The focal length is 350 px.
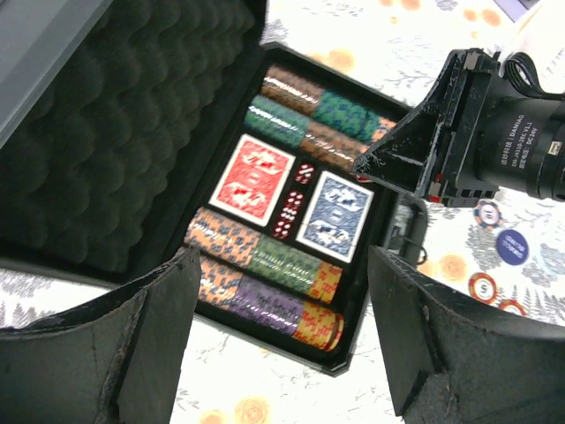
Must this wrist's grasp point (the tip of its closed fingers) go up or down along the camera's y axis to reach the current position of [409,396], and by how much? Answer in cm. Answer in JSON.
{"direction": "down", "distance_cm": 3.4}

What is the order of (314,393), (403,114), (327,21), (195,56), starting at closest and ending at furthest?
(195,56)
(314,393)
(403,114)
(327,21)

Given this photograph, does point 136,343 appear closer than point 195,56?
Yes

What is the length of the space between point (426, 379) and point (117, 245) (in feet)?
0.84

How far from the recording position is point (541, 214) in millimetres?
481

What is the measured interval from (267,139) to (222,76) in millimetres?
84

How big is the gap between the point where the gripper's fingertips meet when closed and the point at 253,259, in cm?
19.8

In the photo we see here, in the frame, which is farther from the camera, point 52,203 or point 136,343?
point 52,203

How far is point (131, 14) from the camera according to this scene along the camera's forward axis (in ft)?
0.59

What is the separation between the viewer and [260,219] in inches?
14.76

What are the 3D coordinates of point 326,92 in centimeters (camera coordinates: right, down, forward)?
(4.6, -14.3, 40.9)

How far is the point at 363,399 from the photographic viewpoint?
0.37 meters

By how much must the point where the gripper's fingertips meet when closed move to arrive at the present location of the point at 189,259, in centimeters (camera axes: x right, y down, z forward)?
(-3.6, -0.2, -1.5)

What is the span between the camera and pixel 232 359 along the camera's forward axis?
357 millimetres

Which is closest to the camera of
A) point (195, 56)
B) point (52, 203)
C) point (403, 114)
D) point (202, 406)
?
point (52, 203)

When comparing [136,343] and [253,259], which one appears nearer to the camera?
[136,343]

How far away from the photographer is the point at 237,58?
14.69 inches

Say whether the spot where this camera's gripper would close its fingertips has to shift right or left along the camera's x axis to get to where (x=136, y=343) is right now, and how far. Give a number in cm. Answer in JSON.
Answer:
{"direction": "left", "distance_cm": 3.6}

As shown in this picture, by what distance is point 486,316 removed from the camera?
7.6 centimetres

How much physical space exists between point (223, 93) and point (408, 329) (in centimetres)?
32.5

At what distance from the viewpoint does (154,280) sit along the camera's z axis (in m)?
0.10

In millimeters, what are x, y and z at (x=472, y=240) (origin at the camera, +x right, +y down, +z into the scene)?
(242, 36, 449)

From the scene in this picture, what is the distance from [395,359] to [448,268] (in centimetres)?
36.1

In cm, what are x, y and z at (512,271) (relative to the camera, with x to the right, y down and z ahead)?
(29.4, 7.7, 44.9)

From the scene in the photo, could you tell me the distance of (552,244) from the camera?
0.47 meters

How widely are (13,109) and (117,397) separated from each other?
0.10m

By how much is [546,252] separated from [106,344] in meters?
0.55
